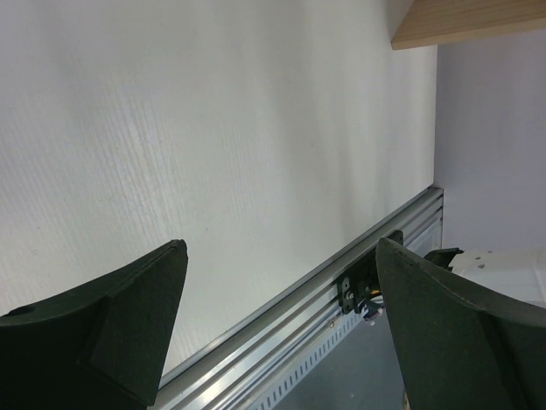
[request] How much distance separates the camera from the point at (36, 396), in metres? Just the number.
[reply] 0.065
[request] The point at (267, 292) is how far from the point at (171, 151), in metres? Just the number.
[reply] 0.213
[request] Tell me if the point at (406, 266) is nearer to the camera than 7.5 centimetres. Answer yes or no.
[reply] no
